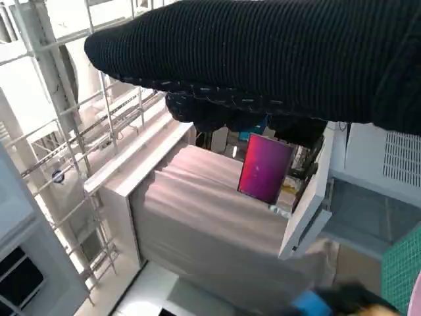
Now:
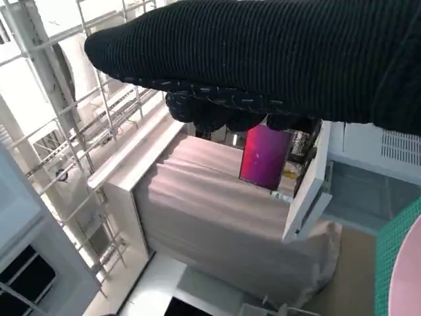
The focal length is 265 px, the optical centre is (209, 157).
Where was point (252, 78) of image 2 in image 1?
on the gripper
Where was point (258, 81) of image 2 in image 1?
on the gripper
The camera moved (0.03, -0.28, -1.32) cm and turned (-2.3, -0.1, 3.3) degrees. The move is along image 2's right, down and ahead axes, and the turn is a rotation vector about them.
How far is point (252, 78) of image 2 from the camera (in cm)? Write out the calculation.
Match in image 1: it moves with the camera, so can't triangulate
Depth by eye ≈ 6.8 cm
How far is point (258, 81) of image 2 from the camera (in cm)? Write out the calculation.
Match in image 1: it moves with the camera, so can't triangulate
Depth by eye ≈ 6.7 cm
